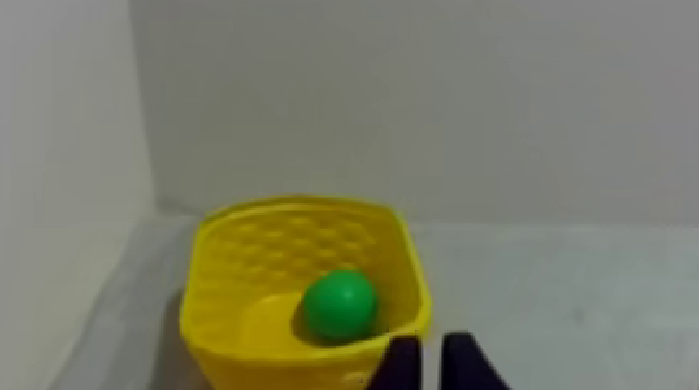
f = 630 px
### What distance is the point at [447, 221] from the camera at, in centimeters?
~80.3 cm

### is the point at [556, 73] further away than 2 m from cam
nope

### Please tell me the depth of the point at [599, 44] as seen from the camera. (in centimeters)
~69.5 cm

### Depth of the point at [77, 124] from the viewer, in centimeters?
~62.1 cm

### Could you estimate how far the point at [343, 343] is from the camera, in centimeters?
~56.6 cm

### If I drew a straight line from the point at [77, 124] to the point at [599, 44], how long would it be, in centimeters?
~59.8 cm

